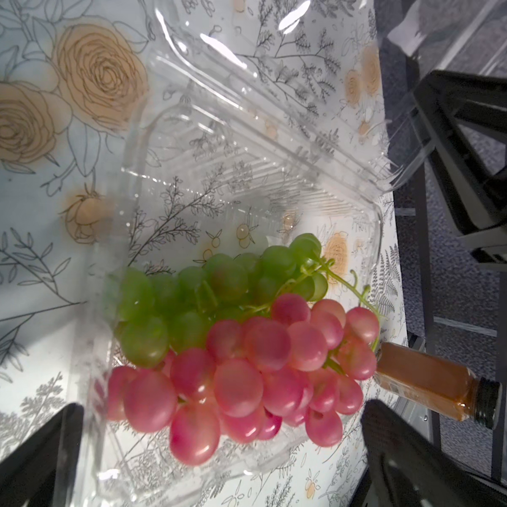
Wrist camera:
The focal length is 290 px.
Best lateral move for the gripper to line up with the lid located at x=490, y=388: right.
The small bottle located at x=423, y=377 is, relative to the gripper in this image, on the right.
